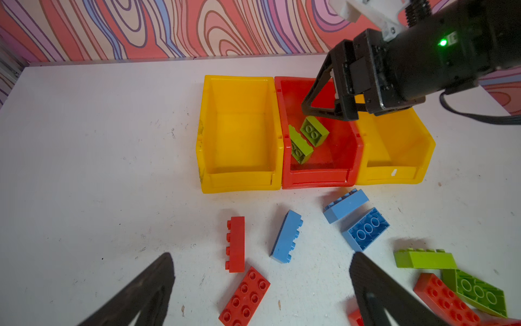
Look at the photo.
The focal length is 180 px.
| closest to fingertips between the lime green lego located at (313, 130) and the light blue lego located at (288, 233) | the light blue lego |
| pre-approach fingertip alignment for the red lego located at (237, 313) | 2.8 centimetres to the left / 16.4 centimetres down |
| the yellow bin located at (239, 147) separation from fingertips | 26.0 centimetres |
| lens-to-red lego located at (237, 313) distance | 21.9 centimetres |
